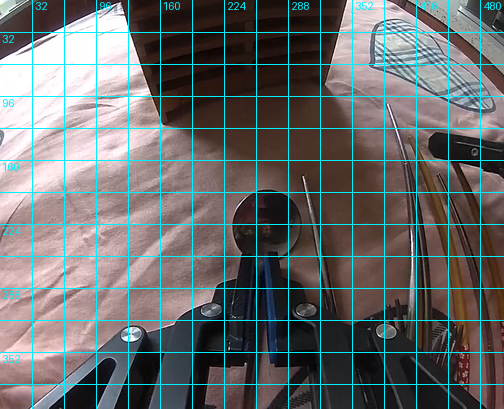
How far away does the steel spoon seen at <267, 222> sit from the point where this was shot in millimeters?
From the viewpoint of this photo, the steel spoon seen at <267, 222> is 131 millimetres away.
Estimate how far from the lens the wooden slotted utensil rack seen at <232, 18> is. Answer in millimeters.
The image puts the wooden slotted utensil rack seen at <232, 18> at a depth of 124 millimetres.
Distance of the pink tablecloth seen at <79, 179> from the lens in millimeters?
The estimated depth of the pink tablecloth seen at <79, 179> from the camera is 146 millimetres.
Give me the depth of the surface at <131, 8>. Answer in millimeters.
Measured from the camera, the surface at <131, 8> is 95 millimetres away.
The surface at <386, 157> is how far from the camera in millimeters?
From the viewpoint of this photo, the surface at <386, 157> is 159 millimetres away.
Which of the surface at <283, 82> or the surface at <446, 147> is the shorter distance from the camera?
Measured from the camera, the closer of the surface at <283, 82> and the surface at <446, 147> is the surface at <446, 147>.
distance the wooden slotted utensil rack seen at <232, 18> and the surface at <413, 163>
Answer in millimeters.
The actual distance between the wooden slotted utensil rack seen at <232, 18> and the surface at <413, 163> is close to 153 millimetres.
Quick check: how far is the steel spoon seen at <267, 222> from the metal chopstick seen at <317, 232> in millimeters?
The vector from the steel spoon seen at <267, 222> to the metal chopstick seen at <317, 232> has a length of 27 millimetres.
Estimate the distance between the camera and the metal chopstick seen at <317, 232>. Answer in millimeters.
The camera depth at the metal chopstick seen at <317, 232> is 132 millimetres.
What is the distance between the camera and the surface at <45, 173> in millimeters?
Measured from the camera, the surface at <45, 173> is 148 millimetres away.
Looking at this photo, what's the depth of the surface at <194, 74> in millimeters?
From where the picture was taken, the surface at <194, 74> is about 153 millimetres away.
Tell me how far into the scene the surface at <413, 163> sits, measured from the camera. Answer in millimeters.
Along the camera's viewing axis, the surface at <413, 163> is 157 millimetres out.
